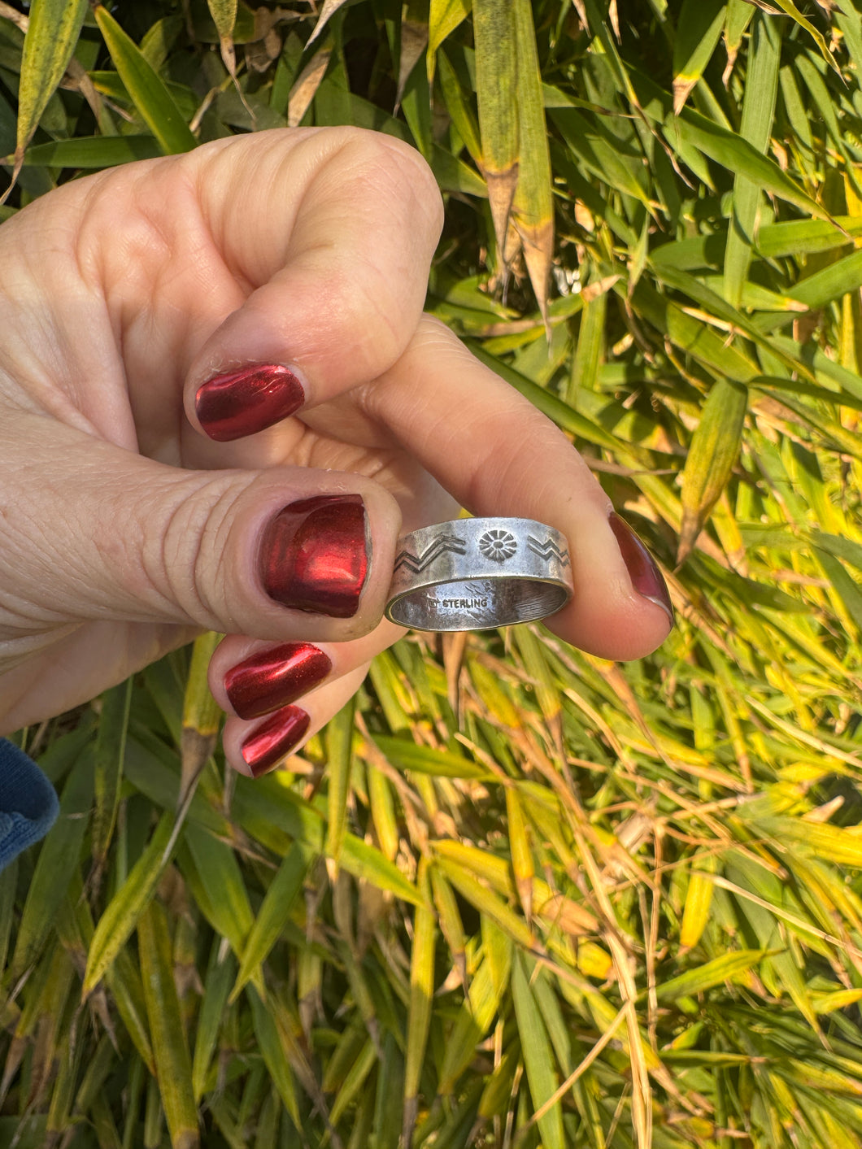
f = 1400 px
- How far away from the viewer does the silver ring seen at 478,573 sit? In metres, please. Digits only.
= 0.168
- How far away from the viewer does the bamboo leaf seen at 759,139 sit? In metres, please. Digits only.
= 0.264
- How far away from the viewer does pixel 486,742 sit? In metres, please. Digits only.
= 0.301
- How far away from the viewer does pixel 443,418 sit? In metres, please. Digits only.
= 0.206
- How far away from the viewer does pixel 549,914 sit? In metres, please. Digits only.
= 0.285
